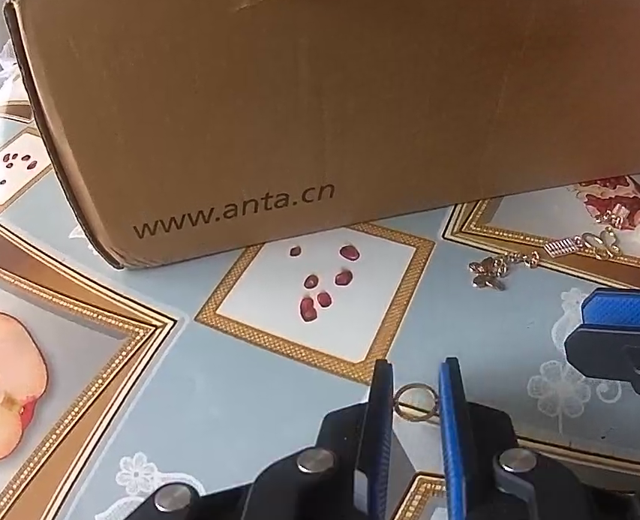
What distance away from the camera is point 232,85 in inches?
5.17

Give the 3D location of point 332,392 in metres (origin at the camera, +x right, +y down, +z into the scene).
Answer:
(0.003, 0.042, 0.143)

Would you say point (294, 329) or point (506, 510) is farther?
point (294, 329)

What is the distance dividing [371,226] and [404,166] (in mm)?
31

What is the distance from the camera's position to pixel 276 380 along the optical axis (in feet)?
0.48

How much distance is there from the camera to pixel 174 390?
145 mm

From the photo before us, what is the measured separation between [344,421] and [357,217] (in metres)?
0.10

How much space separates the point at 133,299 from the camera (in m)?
0.17

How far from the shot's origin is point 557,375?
0.454 ft

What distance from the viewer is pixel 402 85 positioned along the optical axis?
5.68 inches

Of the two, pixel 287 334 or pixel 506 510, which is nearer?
pixel 506 510

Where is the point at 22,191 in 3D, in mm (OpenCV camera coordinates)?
(-173, -37, 221)

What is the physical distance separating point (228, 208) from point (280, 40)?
6.6cm

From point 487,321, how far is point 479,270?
2.4 centimetres

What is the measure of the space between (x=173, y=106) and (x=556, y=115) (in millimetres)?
149

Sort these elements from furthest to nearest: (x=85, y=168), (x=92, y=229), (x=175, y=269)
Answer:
(x=175, y=269), (x=92, y=229), (x=85, y=168)

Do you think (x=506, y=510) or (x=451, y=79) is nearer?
(x=506, y=510)

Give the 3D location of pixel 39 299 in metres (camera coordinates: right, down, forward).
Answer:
(-0.123, 0.016, 0.173)

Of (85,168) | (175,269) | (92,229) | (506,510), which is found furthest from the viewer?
(175,269)

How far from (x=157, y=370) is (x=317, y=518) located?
96mm

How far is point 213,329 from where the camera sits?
0.16m

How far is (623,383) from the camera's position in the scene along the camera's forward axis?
0.13m

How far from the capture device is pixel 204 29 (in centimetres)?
11.6
